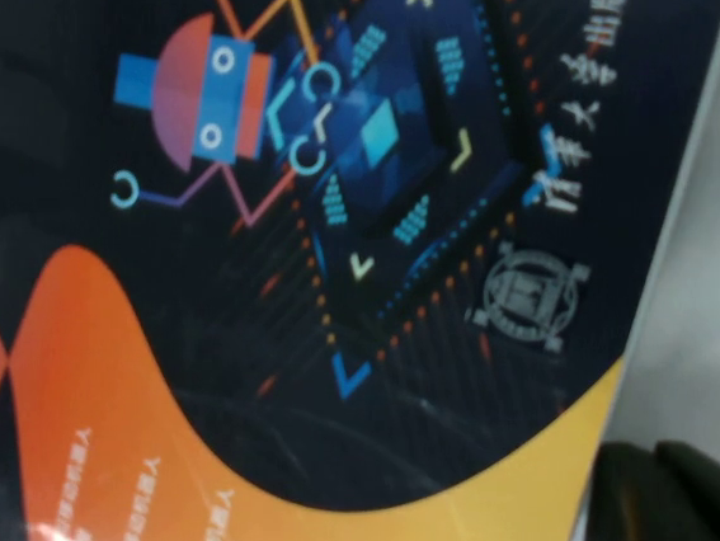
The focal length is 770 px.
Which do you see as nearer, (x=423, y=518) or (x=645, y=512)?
(x=645, y=512)

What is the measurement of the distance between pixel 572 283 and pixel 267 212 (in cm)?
4.9

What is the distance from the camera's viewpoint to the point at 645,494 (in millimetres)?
98

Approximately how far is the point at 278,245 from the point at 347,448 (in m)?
0.04

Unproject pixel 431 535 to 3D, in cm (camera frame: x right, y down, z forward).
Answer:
(1.1, 4.2, 12.2)

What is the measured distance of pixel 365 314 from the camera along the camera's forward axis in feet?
0.40

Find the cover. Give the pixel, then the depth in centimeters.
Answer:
(320, 292), 12.3 centimeters

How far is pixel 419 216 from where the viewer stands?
0.380ft

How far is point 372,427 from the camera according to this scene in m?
0.12

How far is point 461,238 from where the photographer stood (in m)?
0.11

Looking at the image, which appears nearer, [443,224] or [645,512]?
[645,512]

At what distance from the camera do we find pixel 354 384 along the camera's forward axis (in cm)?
12.3

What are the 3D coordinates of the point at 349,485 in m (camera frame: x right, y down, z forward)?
(-0.002, 0.036, 0.126)

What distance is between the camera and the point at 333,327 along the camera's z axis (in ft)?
0.41

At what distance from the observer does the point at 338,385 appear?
12.4cm

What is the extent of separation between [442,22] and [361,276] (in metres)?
0.04

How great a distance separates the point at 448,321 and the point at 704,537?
44 millimetres
